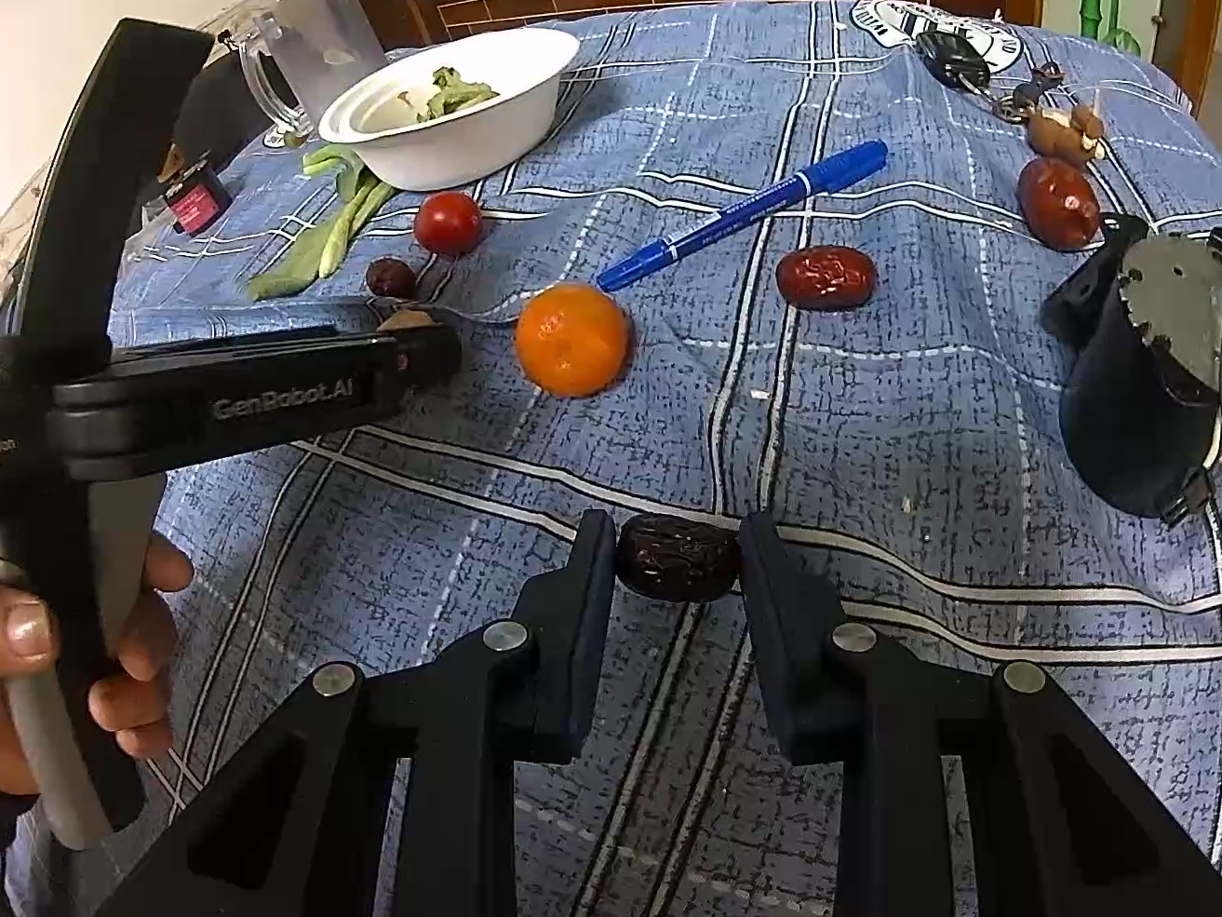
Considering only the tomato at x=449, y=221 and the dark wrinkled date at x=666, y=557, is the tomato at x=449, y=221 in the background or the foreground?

The background.

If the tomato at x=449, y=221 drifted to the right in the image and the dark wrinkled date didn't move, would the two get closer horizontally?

Yes.

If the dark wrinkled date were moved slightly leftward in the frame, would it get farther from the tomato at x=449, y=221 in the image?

No.

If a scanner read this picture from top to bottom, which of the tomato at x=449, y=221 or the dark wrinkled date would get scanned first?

The tomato.

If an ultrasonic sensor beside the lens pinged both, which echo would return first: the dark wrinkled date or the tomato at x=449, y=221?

The dark wrinkled date.

